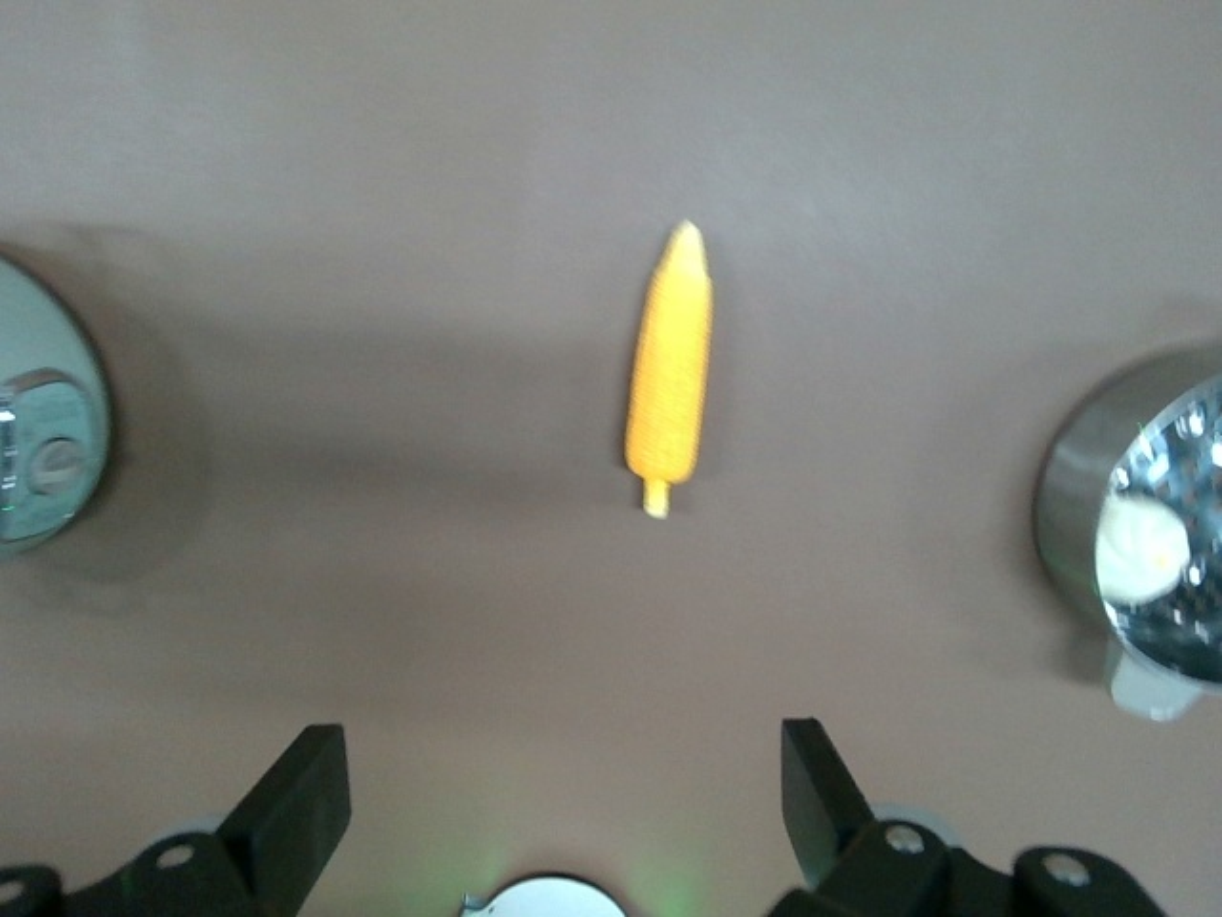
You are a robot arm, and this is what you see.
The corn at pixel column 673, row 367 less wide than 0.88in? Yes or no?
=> No.
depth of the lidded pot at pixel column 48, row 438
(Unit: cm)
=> 49.5cm.
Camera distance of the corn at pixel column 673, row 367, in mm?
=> 517mm.
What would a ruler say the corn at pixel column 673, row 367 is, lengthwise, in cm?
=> 21.3cm.
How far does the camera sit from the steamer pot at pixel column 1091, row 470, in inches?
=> 19.9in.
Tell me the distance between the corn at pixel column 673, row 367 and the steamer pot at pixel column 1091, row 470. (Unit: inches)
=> 11.7in.
